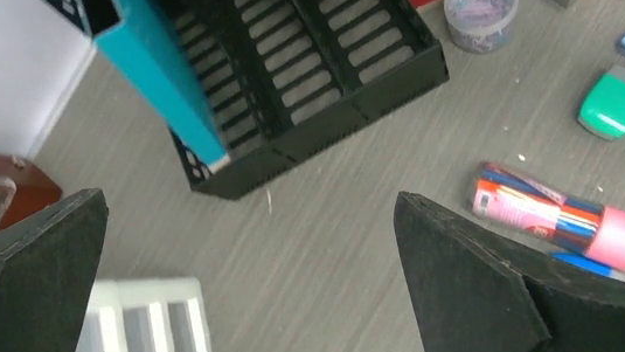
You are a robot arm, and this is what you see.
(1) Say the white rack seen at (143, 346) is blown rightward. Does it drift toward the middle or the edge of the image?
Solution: the middle
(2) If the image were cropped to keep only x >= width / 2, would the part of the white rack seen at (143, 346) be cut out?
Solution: yes
